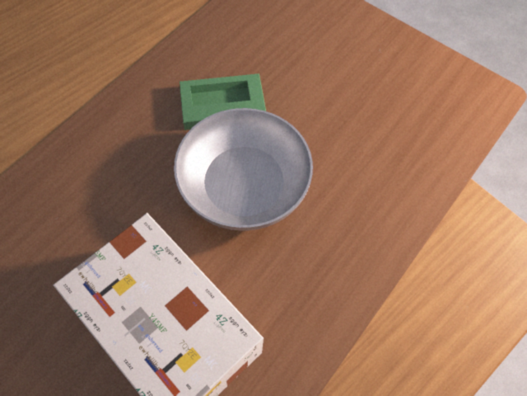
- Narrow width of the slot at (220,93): 2.4 centimetres
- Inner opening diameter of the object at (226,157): 11.3 centimetres
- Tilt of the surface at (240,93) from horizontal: 0 degrees
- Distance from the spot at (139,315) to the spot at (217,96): 23.9 centimetres
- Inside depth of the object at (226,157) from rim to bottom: 2.8 centimetres
